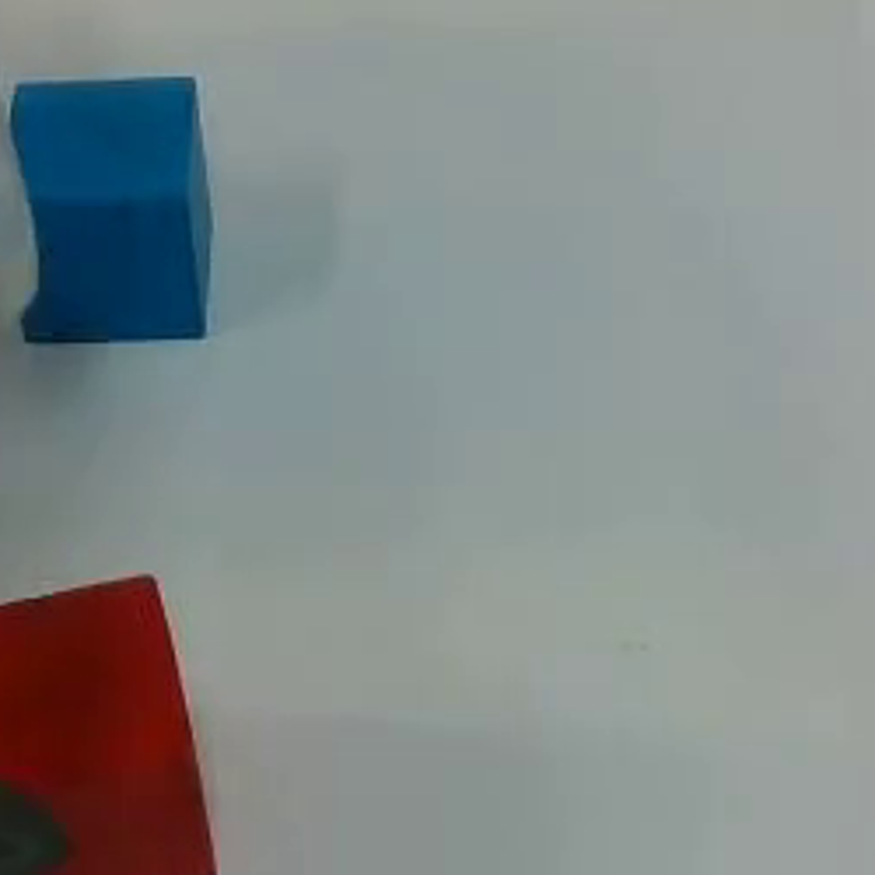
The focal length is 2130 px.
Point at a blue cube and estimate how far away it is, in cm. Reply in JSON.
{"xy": [110, 211], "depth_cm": 53.7}
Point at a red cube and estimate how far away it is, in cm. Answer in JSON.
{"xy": [75, 740], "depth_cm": 42.6}
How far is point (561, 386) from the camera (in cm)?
55.1
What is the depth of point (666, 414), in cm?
54.2
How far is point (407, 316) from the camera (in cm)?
57.2
